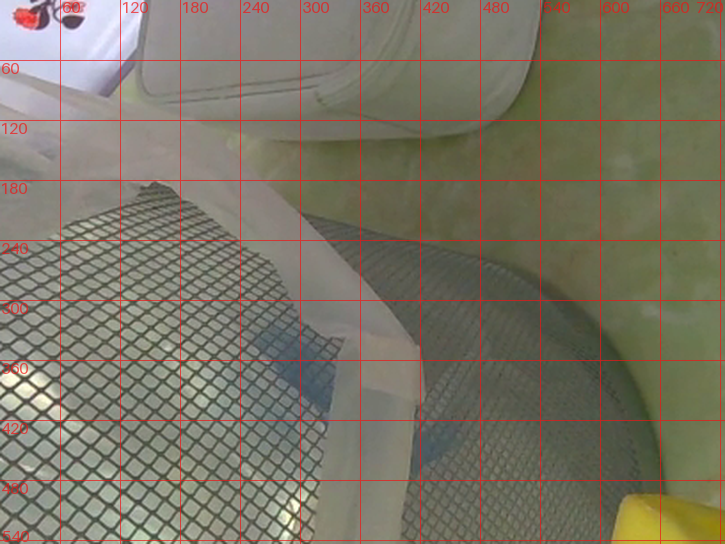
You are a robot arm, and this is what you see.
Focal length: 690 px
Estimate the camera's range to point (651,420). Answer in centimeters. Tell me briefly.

28.5 centimetres or so.

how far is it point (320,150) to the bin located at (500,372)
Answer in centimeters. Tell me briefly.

~25.3 centimetres

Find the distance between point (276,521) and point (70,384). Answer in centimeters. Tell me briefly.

Just about 4.8 centimetres.

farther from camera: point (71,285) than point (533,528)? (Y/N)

N

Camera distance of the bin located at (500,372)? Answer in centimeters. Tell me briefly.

The camera is 23.4 centimetres from the bin located at (500,372).

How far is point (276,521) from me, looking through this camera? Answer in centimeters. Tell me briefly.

Looks like 13.4 centimetres.

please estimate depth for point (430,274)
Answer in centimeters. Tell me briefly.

That's 25.2 centimetres.

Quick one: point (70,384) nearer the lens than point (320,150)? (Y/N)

Y

